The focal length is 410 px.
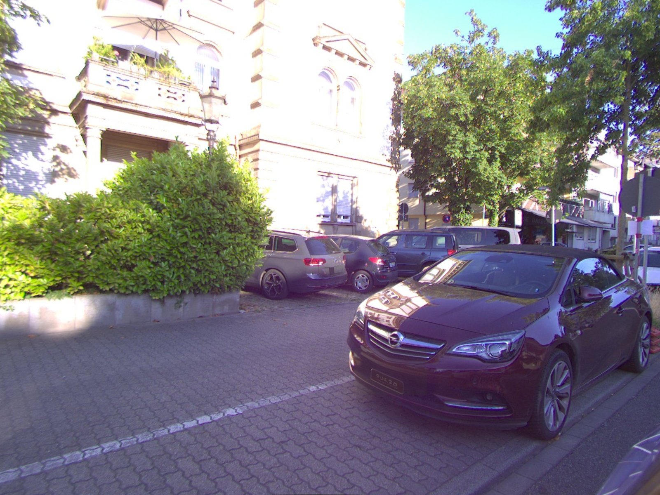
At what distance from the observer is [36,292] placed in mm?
5140

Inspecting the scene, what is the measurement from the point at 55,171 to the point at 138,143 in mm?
2512

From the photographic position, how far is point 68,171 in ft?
38.0

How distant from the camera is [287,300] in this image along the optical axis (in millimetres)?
8503

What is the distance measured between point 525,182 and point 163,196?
23276mm

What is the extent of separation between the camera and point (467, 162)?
57.1 feet

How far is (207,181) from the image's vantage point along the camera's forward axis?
254 inches

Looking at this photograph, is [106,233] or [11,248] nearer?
[11,248]

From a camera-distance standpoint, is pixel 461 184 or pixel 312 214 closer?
pixel 312 214

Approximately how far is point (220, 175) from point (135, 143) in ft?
25.8

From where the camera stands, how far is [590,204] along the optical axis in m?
40.5

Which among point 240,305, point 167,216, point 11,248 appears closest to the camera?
point 11,248

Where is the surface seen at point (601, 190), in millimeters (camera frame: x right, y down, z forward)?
(26144, -5279, 40244)

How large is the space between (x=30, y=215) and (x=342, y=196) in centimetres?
1278

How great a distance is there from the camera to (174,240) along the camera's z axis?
5991 millimetres

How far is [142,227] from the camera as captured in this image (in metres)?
5.87

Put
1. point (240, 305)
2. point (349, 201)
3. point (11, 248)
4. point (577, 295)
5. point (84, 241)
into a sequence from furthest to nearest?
point (349, 201), point (240, 305), point (84, 241), point (11, 248), point (577, 295)

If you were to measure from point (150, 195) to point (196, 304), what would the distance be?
5.93 feet

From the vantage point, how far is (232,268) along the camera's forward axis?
681 centimetres

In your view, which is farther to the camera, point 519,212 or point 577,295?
point 519,212

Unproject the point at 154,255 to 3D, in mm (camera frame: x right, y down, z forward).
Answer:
(-2571, 114, 5917)

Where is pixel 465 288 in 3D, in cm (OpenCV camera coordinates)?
(124, 36, 379)

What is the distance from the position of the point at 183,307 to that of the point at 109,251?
144cm
